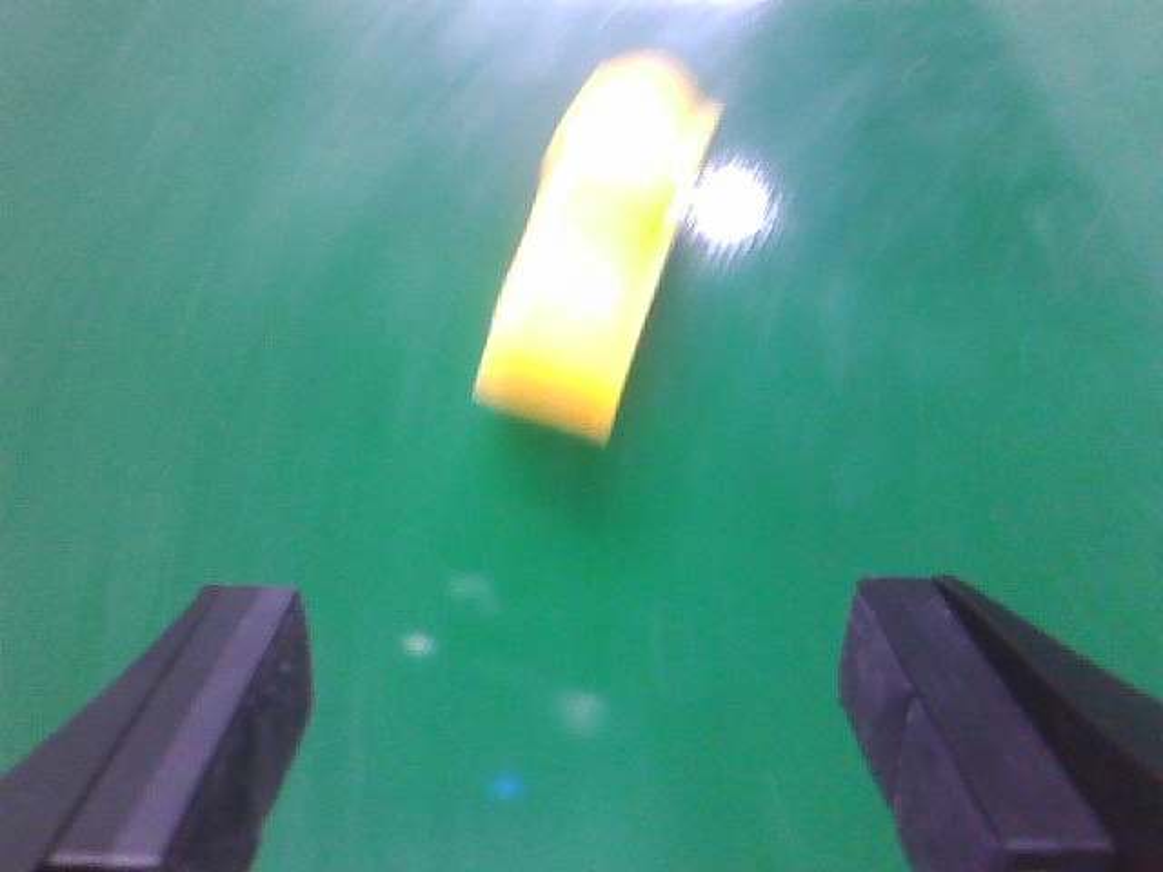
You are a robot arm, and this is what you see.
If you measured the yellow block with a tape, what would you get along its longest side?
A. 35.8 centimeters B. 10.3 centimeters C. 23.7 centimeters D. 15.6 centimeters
B

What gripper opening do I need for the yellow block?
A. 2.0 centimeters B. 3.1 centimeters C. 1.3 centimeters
B

